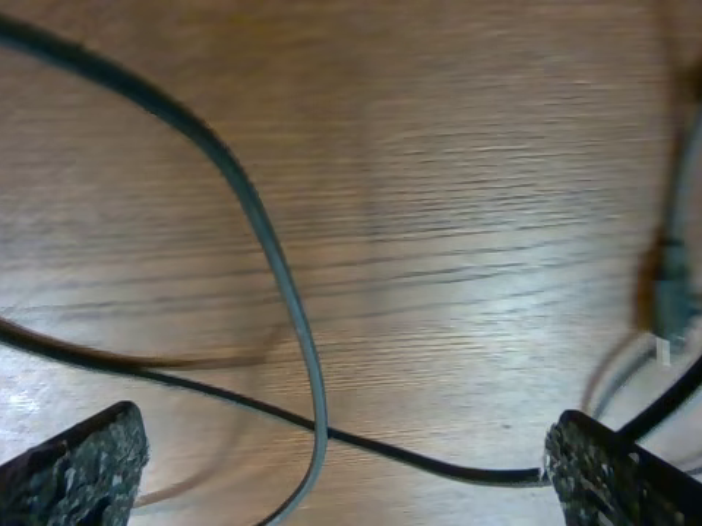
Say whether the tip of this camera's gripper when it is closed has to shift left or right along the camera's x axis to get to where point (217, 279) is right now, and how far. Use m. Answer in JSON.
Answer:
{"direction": "left", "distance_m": 0.042}

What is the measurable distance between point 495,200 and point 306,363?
3.33 inches

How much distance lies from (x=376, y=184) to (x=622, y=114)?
0.075m

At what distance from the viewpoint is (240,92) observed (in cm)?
12.1

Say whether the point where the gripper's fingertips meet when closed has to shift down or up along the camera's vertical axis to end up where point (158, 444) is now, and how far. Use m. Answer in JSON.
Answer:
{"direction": "down", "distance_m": 0.035}

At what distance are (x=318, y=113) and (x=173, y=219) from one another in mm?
51

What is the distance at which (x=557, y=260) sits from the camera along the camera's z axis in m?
0.161

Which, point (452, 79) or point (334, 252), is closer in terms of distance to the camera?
point (452, 79)

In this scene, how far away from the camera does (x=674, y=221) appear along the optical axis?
15.9cm

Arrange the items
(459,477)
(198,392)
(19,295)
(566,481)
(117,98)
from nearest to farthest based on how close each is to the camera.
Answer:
(566,481) → (117,98) → (19,295) → (198,392) → (459,477)

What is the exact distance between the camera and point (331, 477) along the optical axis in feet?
0.664

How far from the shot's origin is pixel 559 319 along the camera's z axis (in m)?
0.174

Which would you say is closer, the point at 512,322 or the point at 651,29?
the point at 651,29

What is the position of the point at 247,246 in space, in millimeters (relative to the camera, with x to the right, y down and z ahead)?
(-31, -5, 143)

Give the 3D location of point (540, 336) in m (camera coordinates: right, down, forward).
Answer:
(0.072, 0.028, 0.178)

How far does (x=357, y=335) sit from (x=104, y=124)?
0.099 metres

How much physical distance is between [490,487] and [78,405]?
0.180 meters

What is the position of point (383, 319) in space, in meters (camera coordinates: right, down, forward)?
(0.011, 0.019, 0.163)

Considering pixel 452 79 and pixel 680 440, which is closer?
pixel 452 79

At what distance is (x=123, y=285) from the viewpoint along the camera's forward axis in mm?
144

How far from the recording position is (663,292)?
171 millimetres

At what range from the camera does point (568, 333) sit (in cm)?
17.9

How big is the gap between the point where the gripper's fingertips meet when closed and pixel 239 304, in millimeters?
71

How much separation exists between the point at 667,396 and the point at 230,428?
188mm

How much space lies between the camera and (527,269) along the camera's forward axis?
16.1cm

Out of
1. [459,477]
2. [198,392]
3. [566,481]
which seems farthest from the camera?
[459,477]

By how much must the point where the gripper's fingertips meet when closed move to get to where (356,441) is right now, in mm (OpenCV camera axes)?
(2, 39, 98)
